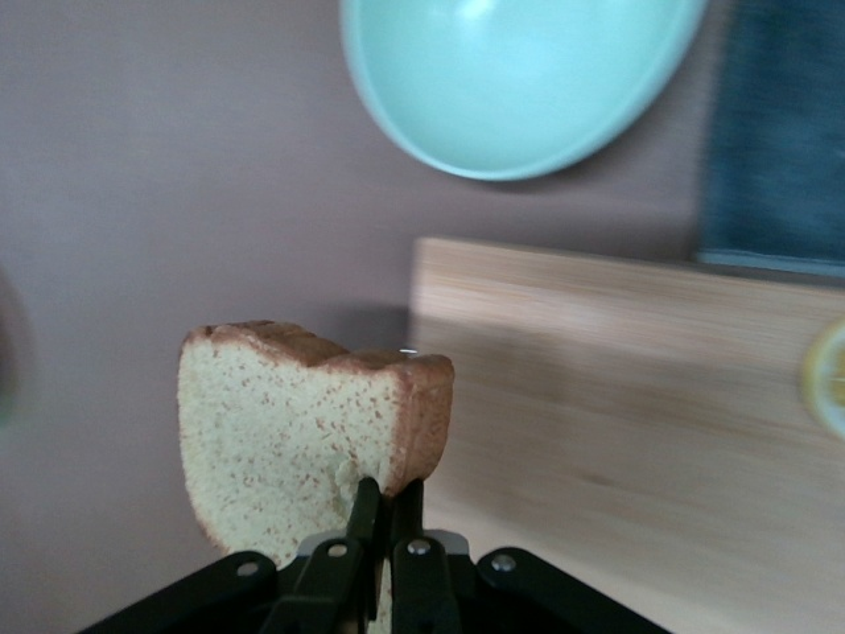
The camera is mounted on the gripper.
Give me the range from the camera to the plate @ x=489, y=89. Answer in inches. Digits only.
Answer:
9.3
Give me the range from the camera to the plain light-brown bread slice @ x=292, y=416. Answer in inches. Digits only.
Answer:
6.6
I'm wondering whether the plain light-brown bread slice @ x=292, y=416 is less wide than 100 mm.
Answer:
Yes
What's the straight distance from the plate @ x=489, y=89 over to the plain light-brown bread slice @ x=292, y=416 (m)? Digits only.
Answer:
0.171
